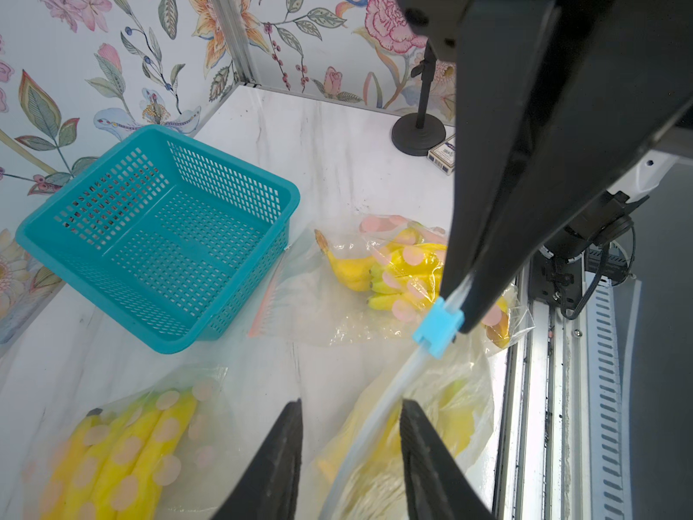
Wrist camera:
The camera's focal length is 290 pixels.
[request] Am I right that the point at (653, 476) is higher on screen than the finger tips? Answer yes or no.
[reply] no
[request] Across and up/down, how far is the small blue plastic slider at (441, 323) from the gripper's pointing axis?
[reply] right by 2.6 cm / up by 3.1 cm
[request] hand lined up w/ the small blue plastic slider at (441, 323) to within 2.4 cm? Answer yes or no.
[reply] no
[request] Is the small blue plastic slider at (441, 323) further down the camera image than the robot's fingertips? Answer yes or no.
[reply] no
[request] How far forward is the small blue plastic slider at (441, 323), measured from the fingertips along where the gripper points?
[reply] about 0.6 cm
